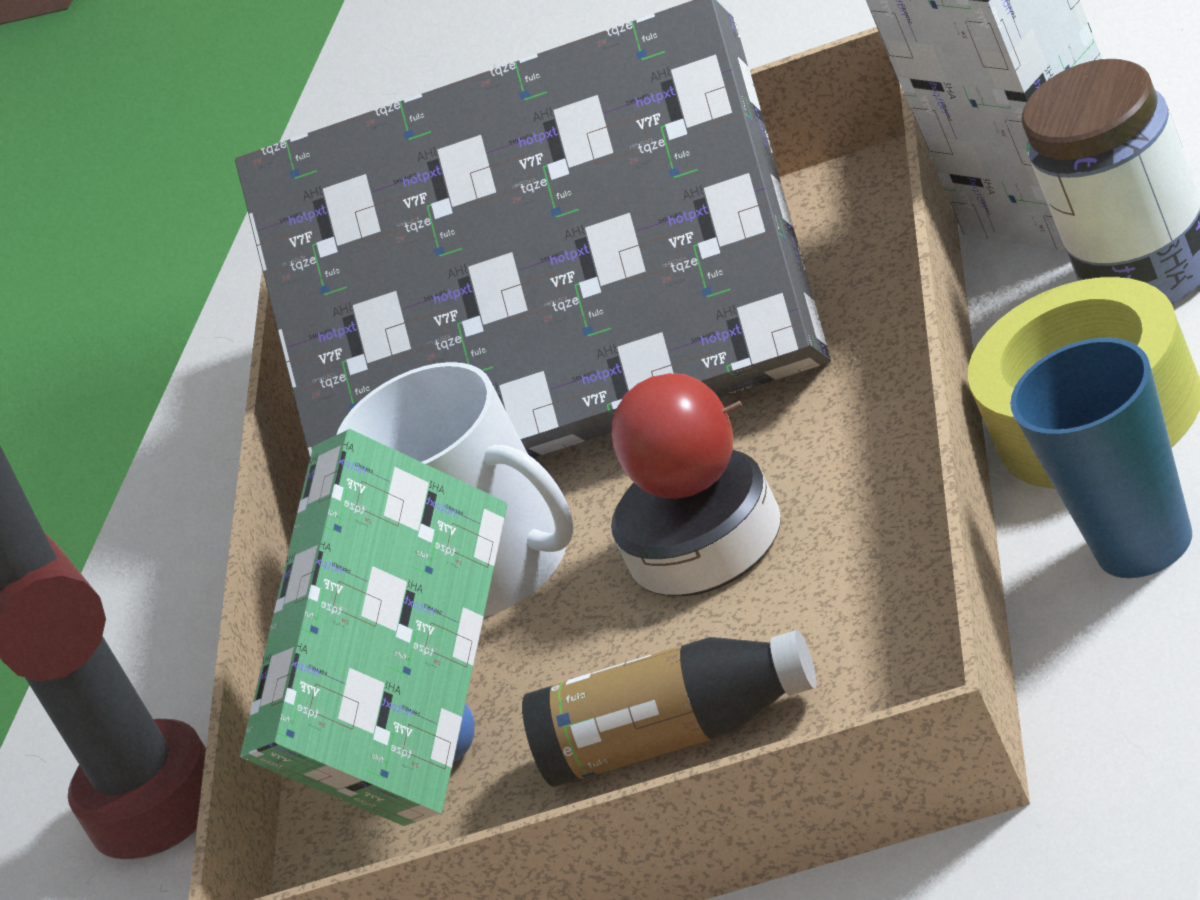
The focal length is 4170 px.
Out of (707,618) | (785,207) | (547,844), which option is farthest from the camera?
(785,207)

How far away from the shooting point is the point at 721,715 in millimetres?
2039

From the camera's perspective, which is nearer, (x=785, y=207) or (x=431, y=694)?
(x=431, y=694)

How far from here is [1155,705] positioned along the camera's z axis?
1.97 meters

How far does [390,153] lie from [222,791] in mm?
410

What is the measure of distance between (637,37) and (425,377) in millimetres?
224

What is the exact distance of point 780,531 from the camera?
218.0 centimetres

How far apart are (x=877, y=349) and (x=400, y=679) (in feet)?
1.23

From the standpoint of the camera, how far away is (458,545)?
6.851ft

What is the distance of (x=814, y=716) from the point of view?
205.3cm

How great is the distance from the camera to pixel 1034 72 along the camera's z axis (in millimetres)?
2212

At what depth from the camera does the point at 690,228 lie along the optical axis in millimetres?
2257

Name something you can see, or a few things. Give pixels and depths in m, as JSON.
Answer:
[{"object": "bottle", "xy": [660, 703], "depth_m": 2.042}]

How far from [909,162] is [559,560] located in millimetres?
289

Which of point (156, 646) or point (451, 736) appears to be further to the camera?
point (156, 646)

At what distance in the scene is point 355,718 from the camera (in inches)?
79.73

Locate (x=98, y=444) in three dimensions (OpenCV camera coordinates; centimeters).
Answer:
(-48.4, -0.5, 402.8)

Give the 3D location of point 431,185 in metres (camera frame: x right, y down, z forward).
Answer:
(-0.093, -0.146, 2.302)
